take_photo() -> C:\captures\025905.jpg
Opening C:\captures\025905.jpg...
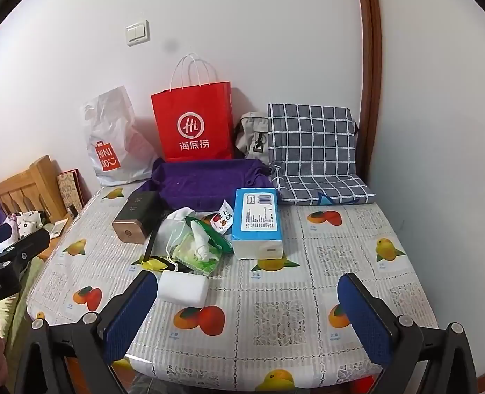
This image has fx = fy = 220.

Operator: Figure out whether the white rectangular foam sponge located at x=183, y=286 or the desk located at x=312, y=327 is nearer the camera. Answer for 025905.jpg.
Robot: the desk
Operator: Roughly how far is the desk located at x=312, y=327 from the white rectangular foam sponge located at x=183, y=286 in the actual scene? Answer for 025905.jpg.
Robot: 21.4 centimeters
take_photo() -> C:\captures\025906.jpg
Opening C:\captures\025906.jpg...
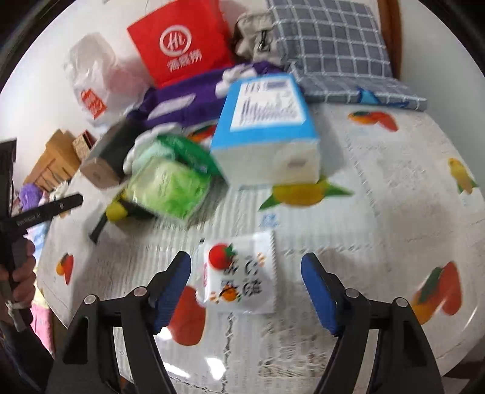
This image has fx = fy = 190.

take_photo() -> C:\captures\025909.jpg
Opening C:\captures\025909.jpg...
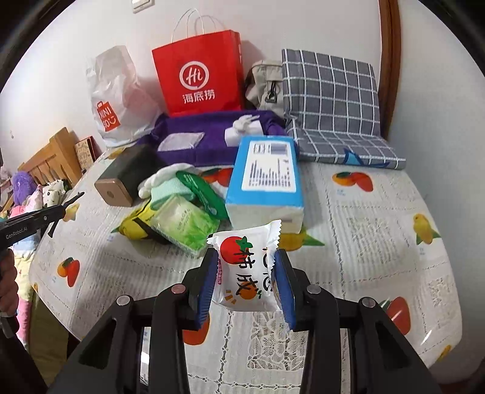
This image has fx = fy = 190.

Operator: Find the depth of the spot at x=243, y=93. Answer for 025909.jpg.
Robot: 46.5 centimeters
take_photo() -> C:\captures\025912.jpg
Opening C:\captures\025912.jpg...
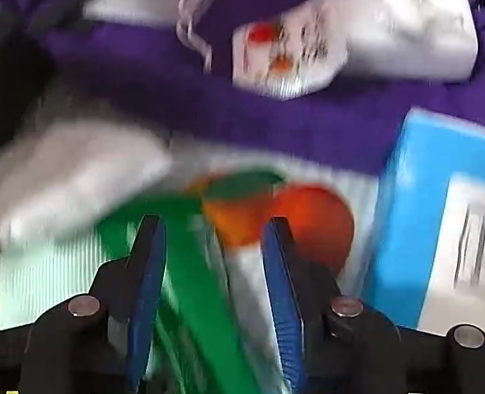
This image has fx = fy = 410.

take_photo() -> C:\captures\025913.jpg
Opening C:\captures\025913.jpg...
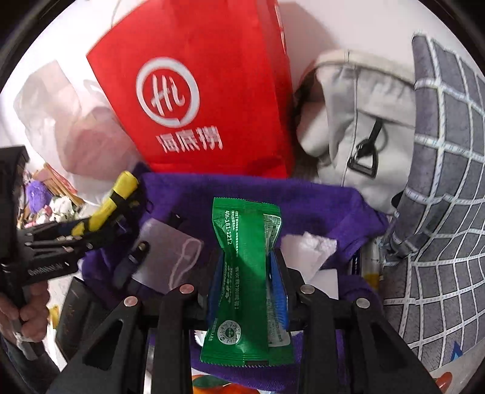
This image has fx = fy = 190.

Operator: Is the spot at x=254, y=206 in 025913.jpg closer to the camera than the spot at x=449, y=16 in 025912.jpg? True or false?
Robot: true
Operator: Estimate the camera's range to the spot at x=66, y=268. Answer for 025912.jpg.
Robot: 14.9 centimeters
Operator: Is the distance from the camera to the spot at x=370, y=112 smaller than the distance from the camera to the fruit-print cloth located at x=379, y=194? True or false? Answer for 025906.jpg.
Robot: false
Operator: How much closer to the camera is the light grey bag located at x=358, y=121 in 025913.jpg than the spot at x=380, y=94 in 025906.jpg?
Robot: 5.8 centimeters
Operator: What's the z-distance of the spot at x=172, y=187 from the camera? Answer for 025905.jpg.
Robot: 62.1 centimeters
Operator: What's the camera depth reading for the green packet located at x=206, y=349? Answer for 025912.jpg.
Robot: 15.2 centimeters
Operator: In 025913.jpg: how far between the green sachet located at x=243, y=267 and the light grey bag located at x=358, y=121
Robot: 16.9 centimeters
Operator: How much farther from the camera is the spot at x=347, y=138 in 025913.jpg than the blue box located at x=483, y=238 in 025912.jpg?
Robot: 4.7 centimeters
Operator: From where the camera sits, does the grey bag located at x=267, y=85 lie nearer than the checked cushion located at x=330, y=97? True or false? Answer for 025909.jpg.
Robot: false
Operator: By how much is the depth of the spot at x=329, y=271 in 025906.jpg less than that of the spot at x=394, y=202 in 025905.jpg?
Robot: 45.2 centimeters
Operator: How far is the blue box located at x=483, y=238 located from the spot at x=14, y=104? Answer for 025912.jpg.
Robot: 23.1 centimeters
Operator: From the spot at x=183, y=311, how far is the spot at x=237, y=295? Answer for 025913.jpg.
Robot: 3.9 centimeters
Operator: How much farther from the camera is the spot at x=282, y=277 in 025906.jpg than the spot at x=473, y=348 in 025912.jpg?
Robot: 6.1 centimeters
